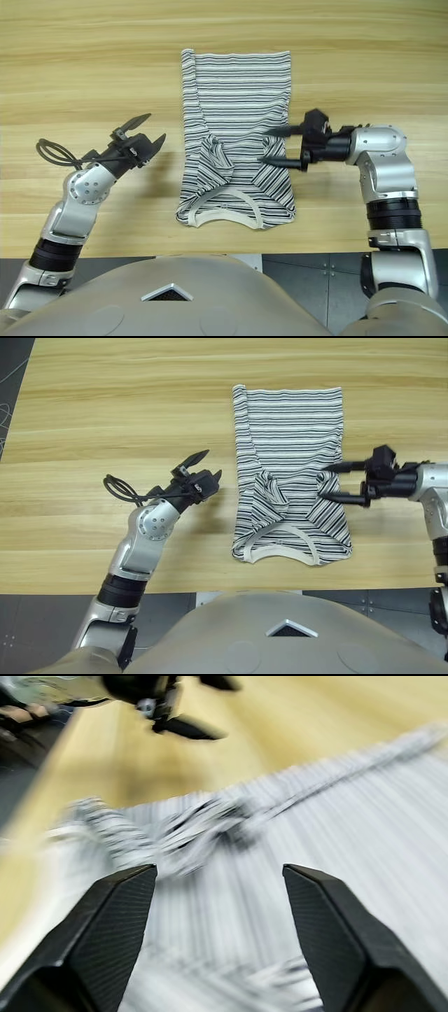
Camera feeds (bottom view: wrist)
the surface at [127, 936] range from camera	7.3 cm
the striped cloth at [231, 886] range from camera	16.8 cm
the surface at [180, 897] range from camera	16.7 cm
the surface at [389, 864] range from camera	16.1 cm
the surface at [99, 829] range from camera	19.2 cm
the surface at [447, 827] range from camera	17.2 cm
